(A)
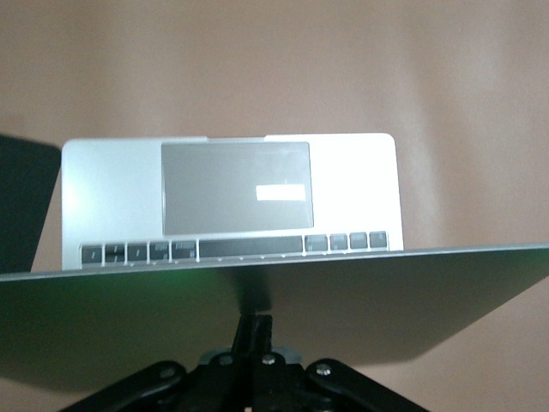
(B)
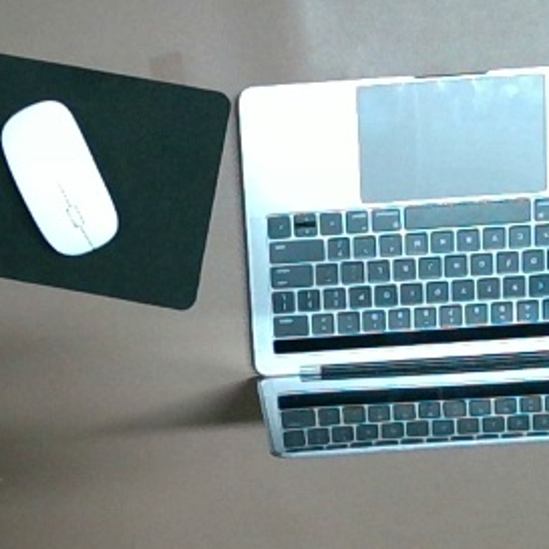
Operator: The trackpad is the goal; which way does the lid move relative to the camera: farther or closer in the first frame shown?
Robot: farther
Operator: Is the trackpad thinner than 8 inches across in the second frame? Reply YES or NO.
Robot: YES
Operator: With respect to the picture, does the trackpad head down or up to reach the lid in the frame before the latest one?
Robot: down
